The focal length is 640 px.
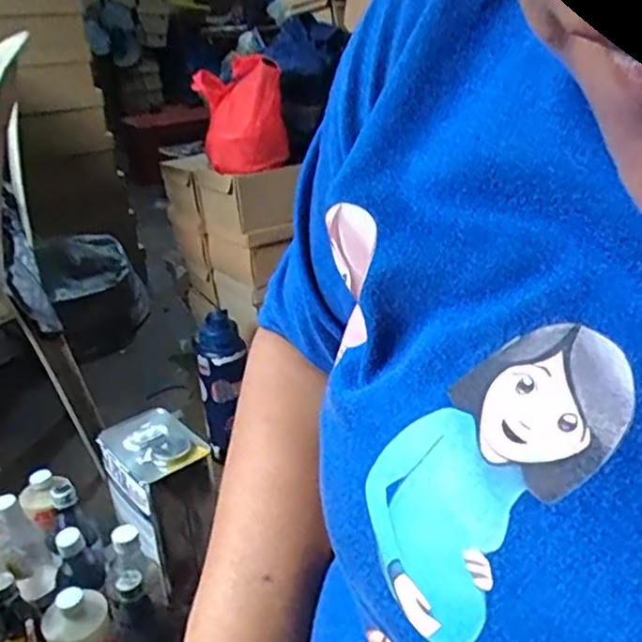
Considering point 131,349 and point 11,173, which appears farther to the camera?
point 131,349

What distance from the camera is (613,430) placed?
0.496 feet

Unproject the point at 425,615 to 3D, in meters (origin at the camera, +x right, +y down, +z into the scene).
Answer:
(0.027, 0.075, 0.162)

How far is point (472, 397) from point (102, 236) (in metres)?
1.66

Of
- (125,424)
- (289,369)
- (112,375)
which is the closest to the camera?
(289,369)

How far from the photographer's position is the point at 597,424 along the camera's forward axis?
0.15 metres

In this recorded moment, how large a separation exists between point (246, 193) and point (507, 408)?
992 millimetres

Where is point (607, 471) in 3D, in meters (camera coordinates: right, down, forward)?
(0.066, 0.035, 0.146)

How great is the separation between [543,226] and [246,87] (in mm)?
1012

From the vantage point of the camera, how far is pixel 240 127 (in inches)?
43.22

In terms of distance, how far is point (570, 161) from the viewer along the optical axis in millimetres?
165

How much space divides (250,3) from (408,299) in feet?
8.78

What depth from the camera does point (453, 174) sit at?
0.20 metres

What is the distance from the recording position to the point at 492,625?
14.6 cm

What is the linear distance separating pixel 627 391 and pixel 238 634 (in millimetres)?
195

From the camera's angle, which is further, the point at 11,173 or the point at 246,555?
the point at 11,173

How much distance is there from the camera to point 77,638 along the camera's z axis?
0.73 metres

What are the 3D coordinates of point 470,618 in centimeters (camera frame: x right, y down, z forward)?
(3.6, 7.1, 15.1)

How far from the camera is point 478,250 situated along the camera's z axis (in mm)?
191

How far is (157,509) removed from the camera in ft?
2.77

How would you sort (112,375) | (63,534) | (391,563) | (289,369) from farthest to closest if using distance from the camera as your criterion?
(112,375) → (63,534) → (289,369) → (391,563)

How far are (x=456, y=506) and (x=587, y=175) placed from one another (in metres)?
0.09

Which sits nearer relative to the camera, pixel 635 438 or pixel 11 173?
pixel 635 438
